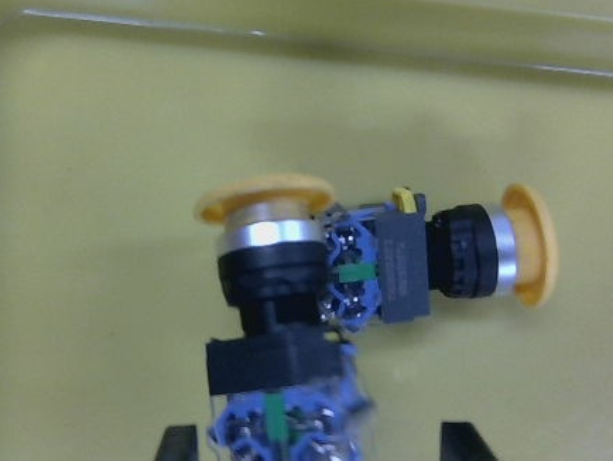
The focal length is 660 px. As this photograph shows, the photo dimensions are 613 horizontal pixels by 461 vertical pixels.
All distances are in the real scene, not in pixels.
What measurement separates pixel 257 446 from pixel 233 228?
0.176ft

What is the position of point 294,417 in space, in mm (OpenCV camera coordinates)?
(-3, 45, 157)

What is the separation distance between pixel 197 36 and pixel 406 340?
123 mm

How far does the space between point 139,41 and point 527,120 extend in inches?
5.08

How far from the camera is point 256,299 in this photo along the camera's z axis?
163 mm

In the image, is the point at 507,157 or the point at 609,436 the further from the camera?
the point at 609,436

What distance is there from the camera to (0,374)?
212 millimetres

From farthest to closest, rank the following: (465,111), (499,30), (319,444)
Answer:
(465,111) → (499,30) → (319,444)

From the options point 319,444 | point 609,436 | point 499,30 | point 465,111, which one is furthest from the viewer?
point 609,436

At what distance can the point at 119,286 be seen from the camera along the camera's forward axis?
21.3 cm

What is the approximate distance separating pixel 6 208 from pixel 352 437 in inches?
5.03

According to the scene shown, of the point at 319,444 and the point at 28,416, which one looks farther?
the point at 28,416

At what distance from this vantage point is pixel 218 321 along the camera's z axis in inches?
8.65

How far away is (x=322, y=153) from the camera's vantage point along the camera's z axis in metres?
0.215

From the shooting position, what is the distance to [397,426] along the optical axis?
0.772 ft

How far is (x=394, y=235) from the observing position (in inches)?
7.65

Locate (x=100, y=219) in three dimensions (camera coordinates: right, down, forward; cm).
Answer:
(-6.6, -0.3, 20.8)

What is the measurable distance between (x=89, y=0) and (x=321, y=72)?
0.073m

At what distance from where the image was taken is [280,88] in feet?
0.684

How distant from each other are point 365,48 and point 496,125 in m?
0.052

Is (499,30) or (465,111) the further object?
(465,111)

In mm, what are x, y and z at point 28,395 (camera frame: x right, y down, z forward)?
(-92, 55, 214)

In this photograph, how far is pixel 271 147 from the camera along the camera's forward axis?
0.212m
